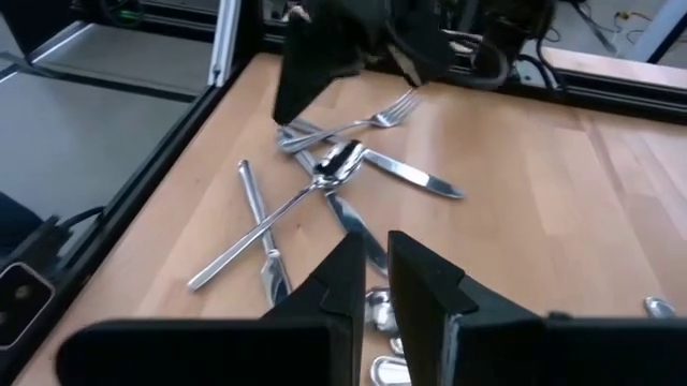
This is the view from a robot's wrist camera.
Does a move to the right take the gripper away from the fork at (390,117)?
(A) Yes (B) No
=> (B) No
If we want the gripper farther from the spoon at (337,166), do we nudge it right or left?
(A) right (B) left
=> (A) right
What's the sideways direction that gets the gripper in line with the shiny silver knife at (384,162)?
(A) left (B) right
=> (B) right
